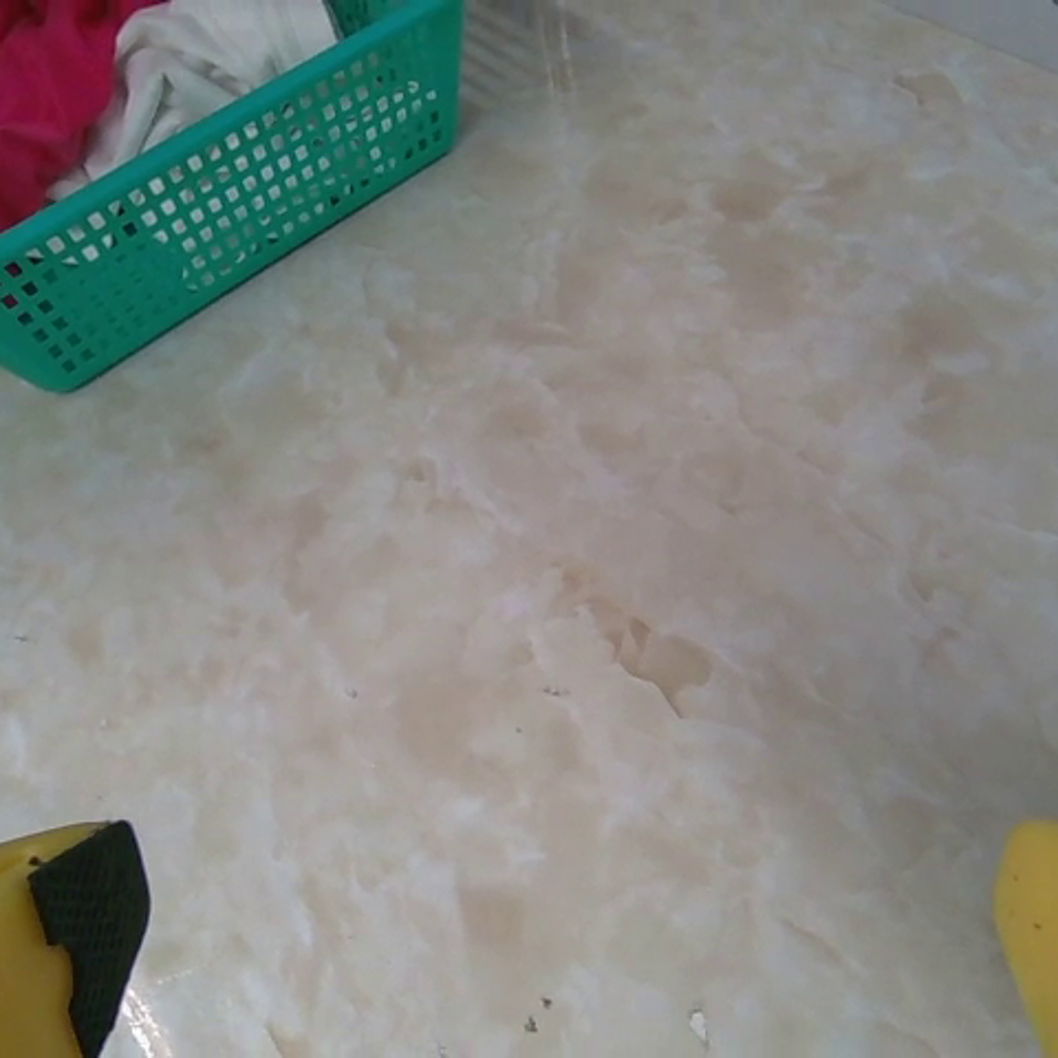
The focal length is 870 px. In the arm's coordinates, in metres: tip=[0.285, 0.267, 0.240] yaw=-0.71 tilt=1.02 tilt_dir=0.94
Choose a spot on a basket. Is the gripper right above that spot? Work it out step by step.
Basket: pixel (58, 298)
Going straight down, the gripper lands at: (652, 1016)
Offset right in the picture ≈ -0.260 m
Offset up in the picture ≈ 0.296 m
Picture right, in the arm's axes = (cos(yaw), sin(yaw)) = (cos(-0.71), sin(-0.71)) = (0.758, -0.652)
Picture up, in the arm's axes = (-sin(yaw), cos(yaw)) = (0.652, 0.758)
Move = offset right × picture right + offset up × picture up = -0.260 × (0.758, -0.652) + 0.296 × (0.652, 0.758) = (-0.004, 0.394) m
New position = tip + move = (0.285, 0.267) + (-0.004, 0.394) = (0.281, 0.661) m
Length of the move = √((-0.004)² + 0.394²) = 0.394 m
Lined up (within 0.02 m)? 0.394 ≥ 0.02, so no
